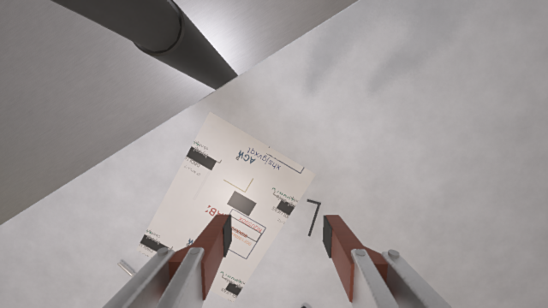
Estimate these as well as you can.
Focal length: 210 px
pixel column 423, row 83 depth along approach from fingertips	215 mm
the sheet of paper at pixel column 233, row 188 left or right of hand	left
Fingers up or down in cam image for the drill bit at pixel column 126, row 269	down
pixel column 436, row 38 target offset from the fingertips	right: 247 mm, up: 204 mm and forward: 214 mm
lateral move to align with the drill bit at pixel column 126, row 269	left: 282 mm
sideways move to the hex key at pixel column 315, row 215	right: 67 mm
